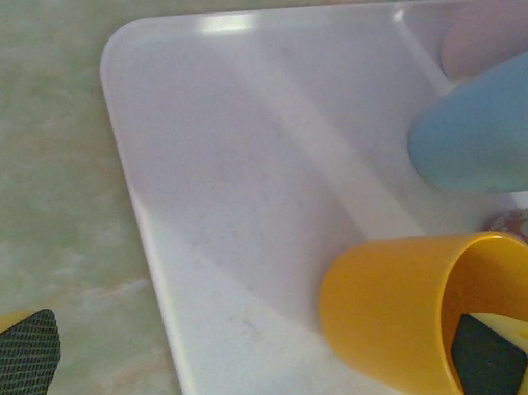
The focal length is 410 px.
Prompt: Scanning the image column by column from left to right, which do you reach first, the yellow cup at pixel (x=396, y=294) or the blue cup at pixel (x=504, y=133)?
Response: the yellow cup

Prompt: Taking x as the pixel column, increasing rightward, which object would argmin over x return: the blue cup at pixel (x=504, y=133) or the yellow cup at pixel (x=396, y=294)?
Response: the yellow cup

